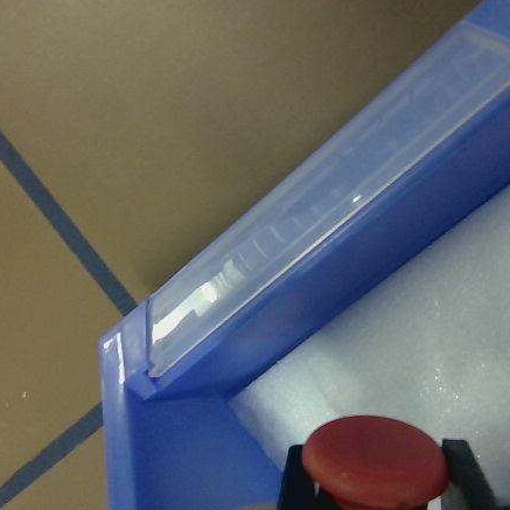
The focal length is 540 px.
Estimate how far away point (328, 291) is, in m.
0.208
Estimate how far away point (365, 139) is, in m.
0.192
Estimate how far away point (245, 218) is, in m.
0.211
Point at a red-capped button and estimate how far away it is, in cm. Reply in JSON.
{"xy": [379, 466], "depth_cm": 14.0}
